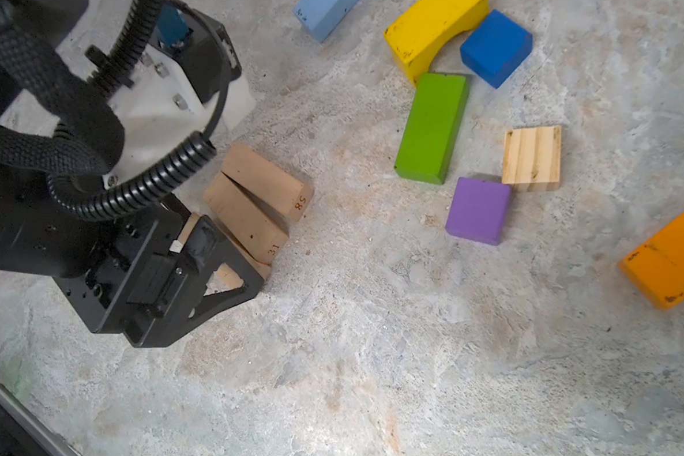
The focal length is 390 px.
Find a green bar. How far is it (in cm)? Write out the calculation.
Location: (431, 127)
Opposite edges: (417, 180), (447, 74)
Size in pixels = √((447 − 417)² + (180 − 74)²) = 110 px
Actual size ≈ 6.3 cm
Distance from the camera = focal length × actual size / size in pixels = 390 × 6.3 / 110 = 22.3 cm
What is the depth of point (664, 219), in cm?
19.7
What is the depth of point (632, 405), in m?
0.189
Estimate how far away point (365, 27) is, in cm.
28.3
